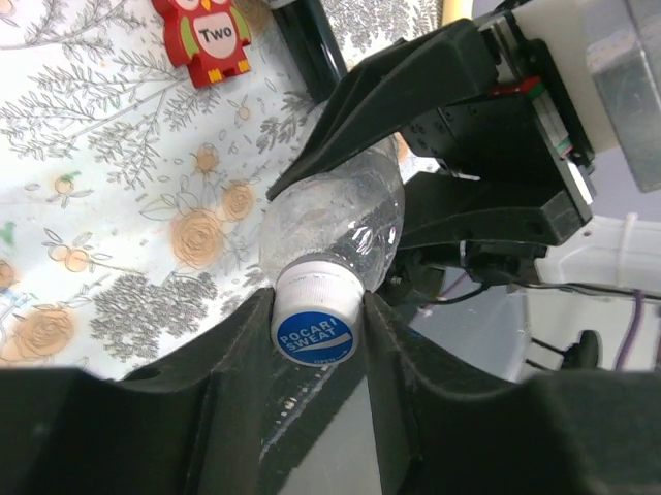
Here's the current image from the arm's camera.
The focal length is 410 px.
**Question:** Reading the picture like a line of English text, which of the red owl block seen at (205,31) or the cap seen at (317,306) would you reach first? Answer in JSON.
**Answer:** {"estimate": "the red owl block"}

**Question:** In the camera's view, should the gripper head left or right to get from the cap seen at (317,306) to the red owl block seen at (205,31)? Answer in JSON.
**Answer:** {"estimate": "left"}

**Question:** If the true camera distance of the cap seen at (317,306) were mistakenly recorded as the distance of the red owl block seen at (205,31), would the recorded value for the red owl block seen at (205,31) be too high or too low? Answer in JSON.
**Answer:** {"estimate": "too low"}

